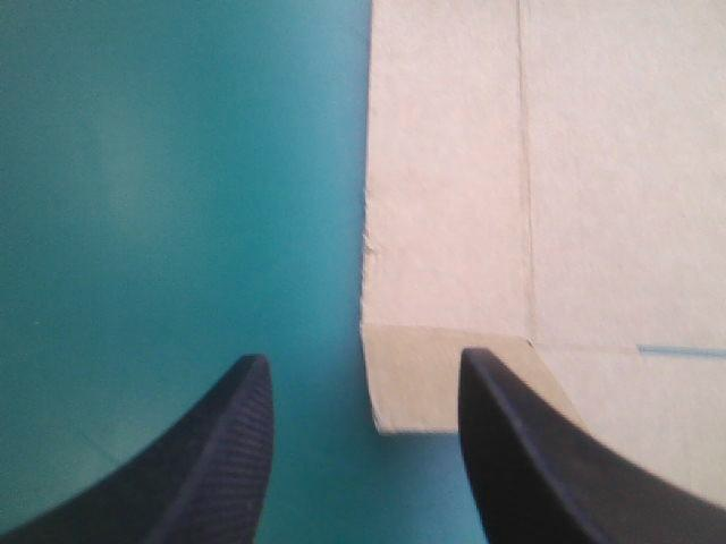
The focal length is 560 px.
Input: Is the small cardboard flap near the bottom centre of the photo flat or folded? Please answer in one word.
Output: Folded
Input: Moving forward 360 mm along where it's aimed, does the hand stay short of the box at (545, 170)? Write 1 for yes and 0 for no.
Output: 0
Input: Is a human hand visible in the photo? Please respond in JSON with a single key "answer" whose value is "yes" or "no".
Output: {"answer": "no"}
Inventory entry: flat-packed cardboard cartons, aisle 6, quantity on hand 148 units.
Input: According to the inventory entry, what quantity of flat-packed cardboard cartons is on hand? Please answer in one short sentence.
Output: The quantity on hand is 148 units.
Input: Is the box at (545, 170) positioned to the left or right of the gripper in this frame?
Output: right
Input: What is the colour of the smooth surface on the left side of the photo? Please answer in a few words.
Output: Dark teal
